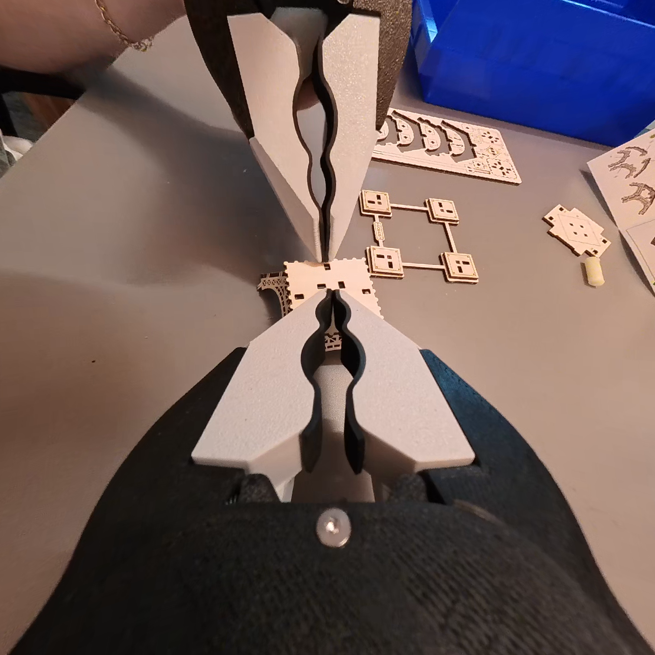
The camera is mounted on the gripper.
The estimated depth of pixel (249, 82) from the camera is 12 centimetres.
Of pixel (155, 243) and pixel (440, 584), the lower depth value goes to pixel (440, 584).
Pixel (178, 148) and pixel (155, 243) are 10 centimetres apart.
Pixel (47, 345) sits 15 centimetres from the camera.
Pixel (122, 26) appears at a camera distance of 20 centimetres.
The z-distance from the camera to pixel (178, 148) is 23 centimetres.
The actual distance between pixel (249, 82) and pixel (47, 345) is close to 16 centimetres.
